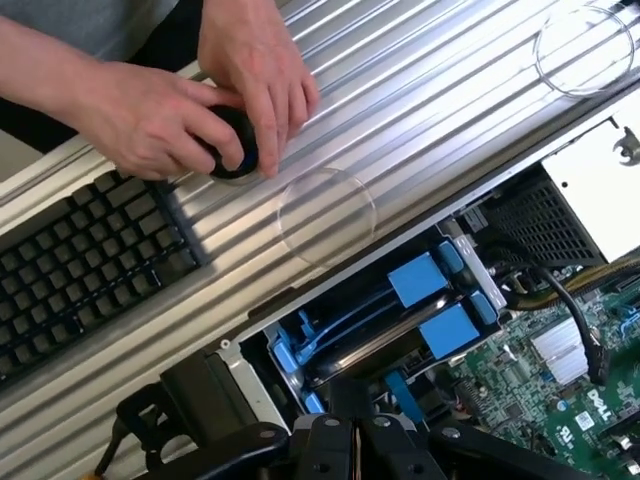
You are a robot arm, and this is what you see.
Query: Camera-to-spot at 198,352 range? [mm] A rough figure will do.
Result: roughly 204 mm
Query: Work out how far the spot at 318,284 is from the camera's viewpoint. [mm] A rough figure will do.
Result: roughly 203 mm
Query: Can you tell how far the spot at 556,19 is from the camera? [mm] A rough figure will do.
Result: roughly 380 mm
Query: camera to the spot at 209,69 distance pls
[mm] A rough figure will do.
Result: roughly 343 mm
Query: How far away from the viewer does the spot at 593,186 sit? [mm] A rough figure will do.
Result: roughly 202 mm
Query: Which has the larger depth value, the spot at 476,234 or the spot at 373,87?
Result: the spot at 373,87
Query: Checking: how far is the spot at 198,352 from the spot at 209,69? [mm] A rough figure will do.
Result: roughly 254 mm
